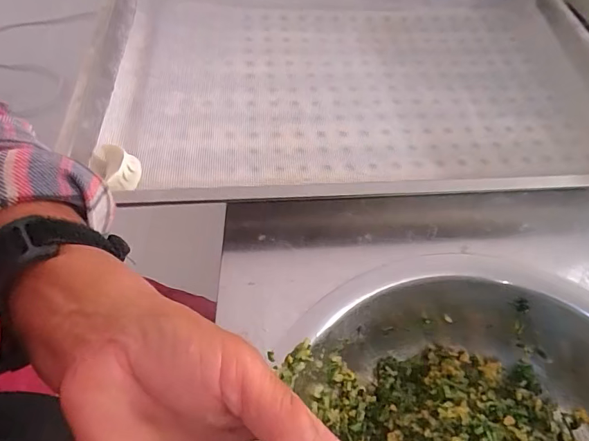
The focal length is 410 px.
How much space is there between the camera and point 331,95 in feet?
1.551

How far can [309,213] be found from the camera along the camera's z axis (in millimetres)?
400

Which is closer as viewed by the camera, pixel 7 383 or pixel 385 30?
pixel 7 383

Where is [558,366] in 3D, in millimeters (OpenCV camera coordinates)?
(183, 101, 283)

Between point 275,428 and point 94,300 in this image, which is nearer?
point 275,428

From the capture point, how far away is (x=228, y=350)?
16.0 centimetres

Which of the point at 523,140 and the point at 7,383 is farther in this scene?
the point at 523,140

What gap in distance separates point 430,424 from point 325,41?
1.469 ft

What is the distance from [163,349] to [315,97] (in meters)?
0.370

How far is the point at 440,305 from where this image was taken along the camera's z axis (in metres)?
0.283

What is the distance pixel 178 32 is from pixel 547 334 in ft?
1.670

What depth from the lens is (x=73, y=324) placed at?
0.174 meters

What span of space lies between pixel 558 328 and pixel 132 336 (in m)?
0.264

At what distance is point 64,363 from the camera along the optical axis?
6.64 inches

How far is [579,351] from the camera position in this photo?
0.892 feet

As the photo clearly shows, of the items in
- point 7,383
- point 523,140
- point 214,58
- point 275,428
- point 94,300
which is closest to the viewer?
point 275,428

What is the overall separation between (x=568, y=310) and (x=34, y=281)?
30.4cm

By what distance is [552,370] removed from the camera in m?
0.286

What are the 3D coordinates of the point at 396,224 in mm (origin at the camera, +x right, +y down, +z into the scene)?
(100, 4, 401)

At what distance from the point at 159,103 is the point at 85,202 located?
234 millimetres

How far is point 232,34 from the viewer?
0.521 metres

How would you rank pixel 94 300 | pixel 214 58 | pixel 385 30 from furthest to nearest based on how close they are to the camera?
pixel 385 30 → pixel 214 58 → pixel 94 300

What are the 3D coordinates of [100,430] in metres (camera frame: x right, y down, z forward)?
(-0.071, 0.077, 0.156)
